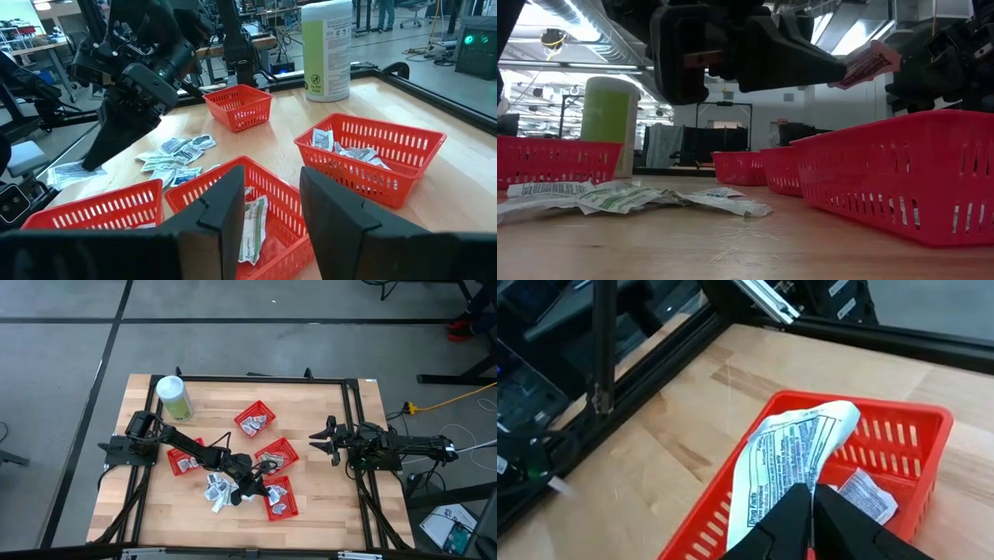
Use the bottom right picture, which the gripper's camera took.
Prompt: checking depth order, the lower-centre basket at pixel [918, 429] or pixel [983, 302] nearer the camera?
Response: the lower-centre basket at pixel [918, 429]

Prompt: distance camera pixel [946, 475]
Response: 19.7 cm

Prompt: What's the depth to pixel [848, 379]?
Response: 29.8 cm

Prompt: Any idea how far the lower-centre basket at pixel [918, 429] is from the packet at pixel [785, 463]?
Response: 9.3 cm

